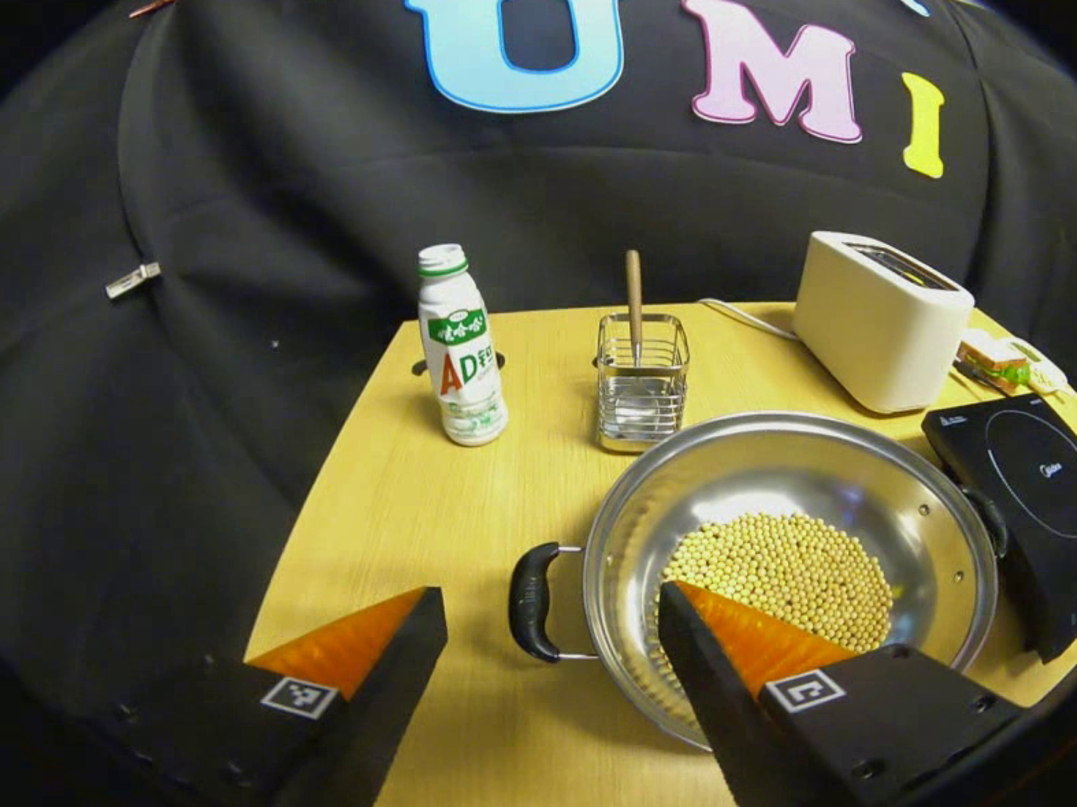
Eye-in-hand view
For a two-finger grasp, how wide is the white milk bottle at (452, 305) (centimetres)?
~5.4 cm
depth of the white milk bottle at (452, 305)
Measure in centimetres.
~31.7 cm
